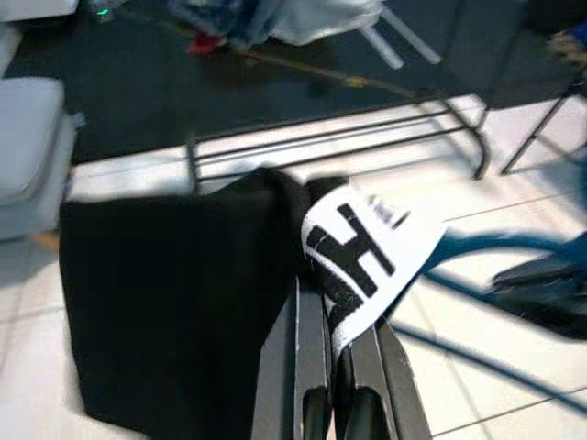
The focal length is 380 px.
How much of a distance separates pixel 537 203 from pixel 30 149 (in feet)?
4.640

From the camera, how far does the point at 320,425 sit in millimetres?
61

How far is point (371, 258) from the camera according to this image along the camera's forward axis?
83mm

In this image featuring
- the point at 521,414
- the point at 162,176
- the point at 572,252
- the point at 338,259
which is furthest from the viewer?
the point at 162,176

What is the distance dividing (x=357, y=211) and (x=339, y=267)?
16mm

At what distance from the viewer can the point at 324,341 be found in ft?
0.235

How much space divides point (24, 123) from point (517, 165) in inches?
57.84

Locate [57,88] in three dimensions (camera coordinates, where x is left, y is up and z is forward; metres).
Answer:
(0.676, 0.361, 1.030)

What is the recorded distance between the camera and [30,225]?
0.906m

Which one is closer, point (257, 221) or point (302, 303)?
point (302, 303)

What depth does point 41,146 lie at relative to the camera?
0.905 m

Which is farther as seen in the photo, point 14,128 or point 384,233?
point 14,128

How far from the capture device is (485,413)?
31.52 inches

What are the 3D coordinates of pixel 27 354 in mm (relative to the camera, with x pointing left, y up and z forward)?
(629, -319, 851)

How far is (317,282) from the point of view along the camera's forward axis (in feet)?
0.274

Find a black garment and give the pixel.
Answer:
(175, 303)

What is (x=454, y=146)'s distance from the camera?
51.79 inches
